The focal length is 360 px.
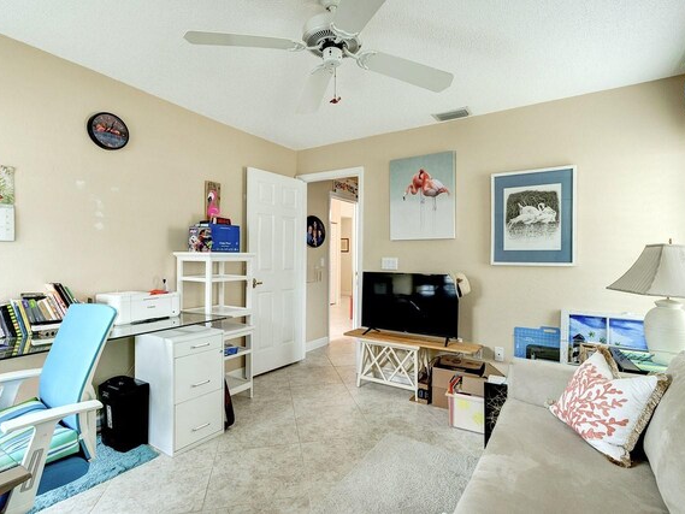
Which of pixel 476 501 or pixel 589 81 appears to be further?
pixel 589 81

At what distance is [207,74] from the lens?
101 inches

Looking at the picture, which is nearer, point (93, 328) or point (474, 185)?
point (93, 328)

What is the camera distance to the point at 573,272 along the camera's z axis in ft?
9.18

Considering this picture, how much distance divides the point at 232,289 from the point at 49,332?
1628 mm

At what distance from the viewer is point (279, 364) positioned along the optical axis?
396 centimetres

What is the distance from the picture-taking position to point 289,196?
13.4ft

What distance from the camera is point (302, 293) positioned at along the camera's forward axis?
14.1ft

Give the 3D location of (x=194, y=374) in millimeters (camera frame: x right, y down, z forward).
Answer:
(-971, 775, 2385)

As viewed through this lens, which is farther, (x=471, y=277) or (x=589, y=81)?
(x=471, y=277)

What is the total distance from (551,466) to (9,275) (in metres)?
3.00

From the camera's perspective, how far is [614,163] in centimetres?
265

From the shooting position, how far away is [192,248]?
3.03 m

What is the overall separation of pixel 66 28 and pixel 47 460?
224 centimetres

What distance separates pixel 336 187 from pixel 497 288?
278 centimetres

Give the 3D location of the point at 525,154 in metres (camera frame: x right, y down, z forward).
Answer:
(1.55, -0.87, 3.00)

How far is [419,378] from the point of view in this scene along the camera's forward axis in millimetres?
3182

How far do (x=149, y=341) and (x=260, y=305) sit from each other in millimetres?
1407

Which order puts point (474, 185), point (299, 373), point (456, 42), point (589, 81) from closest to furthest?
point (456, 42)
point (589, 81)
point (474, 185)
point (299, 373)

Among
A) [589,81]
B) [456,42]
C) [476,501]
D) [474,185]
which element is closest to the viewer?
[476,501]

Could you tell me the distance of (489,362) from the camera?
309 cm

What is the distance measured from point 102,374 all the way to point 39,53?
7.11 feet

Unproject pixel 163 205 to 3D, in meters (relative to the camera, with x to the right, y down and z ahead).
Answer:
(-1.49, -0.43, 3.03)
